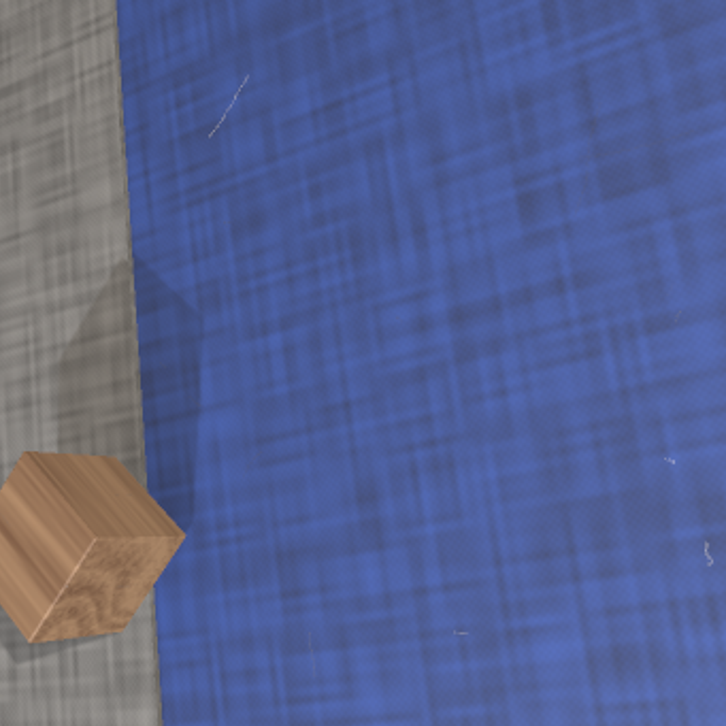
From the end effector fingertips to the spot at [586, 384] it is 222 millimeters.
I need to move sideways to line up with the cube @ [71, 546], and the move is 99 millimeters left.
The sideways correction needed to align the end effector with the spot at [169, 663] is 74 millimeters left.
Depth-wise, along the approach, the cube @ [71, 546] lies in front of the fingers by 178 millimeters.
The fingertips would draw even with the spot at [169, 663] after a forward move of 176 millimeters.
